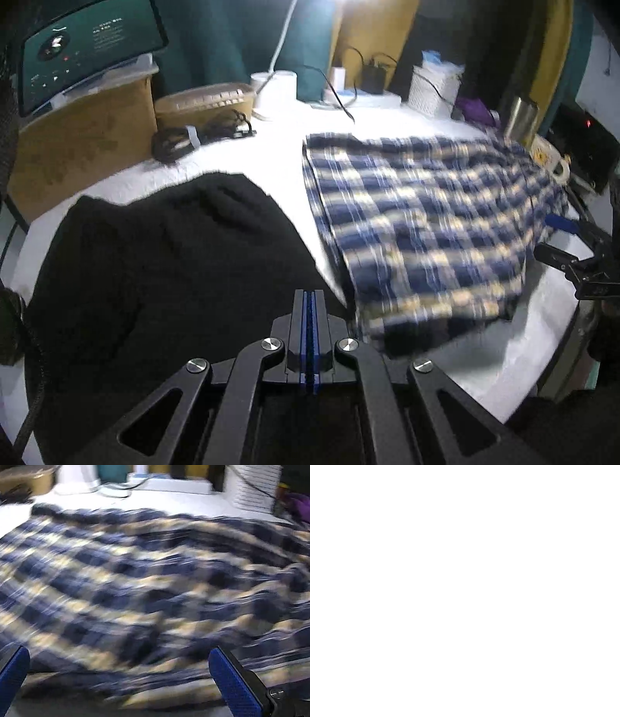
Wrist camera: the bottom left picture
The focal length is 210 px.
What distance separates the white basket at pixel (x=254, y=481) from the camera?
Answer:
Around 35.2 cm.
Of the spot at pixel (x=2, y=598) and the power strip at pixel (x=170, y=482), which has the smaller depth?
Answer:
That's the spot at pixel (x=2, y=598).
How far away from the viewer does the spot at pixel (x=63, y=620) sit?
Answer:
16.0 cm or so.
